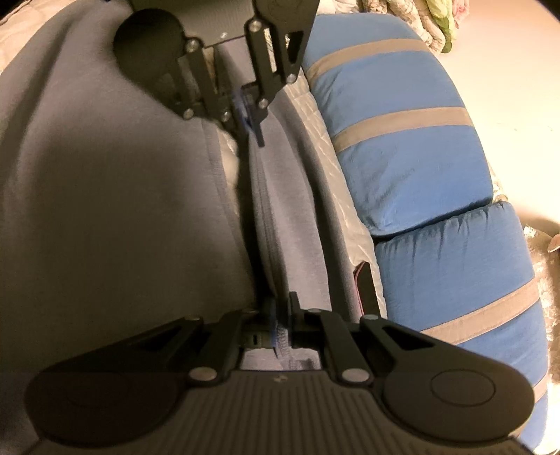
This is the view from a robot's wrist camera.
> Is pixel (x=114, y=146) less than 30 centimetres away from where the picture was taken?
yes
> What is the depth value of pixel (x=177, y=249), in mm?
130 millimetres, roughly.
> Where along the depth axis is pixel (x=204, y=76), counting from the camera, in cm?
The depth is 13.6 centimetres.
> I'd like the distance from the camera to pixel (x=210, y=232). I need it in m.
Somewhere near 0.152 metres.
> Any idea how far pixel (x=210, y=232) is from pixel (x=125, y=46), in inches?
Around 5.1 inches, point to point.
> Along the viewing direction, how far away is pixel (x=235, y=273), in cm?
I'd say 15.5 centimetres.
